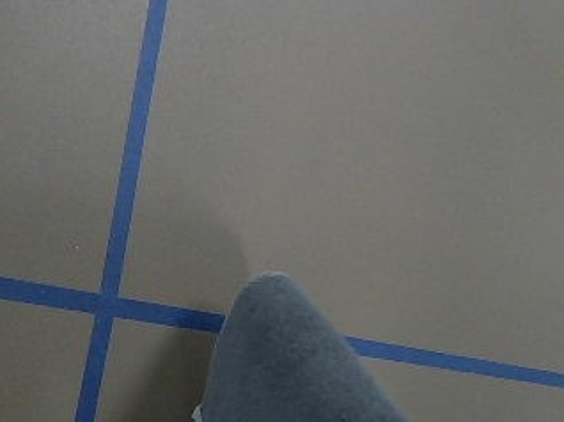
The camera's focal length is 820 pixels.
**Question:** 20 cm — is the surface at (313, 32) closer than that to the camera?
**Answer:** no

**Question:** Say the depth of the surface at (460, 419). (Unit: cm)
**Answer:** 55.1 cm, roughly.

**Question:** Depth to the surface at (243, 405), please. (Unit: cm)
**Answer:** 39.9 cm from the camera.

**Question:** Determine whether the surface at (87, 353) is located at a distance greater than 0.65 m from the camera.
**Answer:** no

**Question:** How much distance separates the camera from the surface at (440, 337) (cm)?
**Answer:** Roughly 54.3 cm from the viewpoint.

